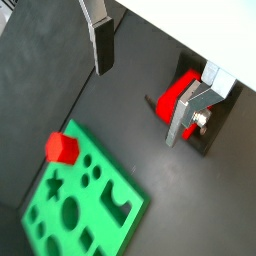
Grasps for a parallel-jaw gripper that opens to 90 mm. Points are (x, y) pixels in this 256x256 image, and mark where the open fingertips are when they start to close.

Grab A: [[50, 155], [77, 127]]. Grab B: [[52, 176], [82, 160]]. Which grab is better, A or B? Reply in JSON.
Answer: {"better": "A", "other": "slips"}

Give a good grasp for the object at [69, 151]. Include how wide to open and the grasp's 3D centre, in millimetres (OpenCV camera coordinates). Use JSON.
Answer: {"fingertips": [[61, 170], [69, 130]], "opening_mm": 68, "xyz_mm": [-132, 34, 346]}

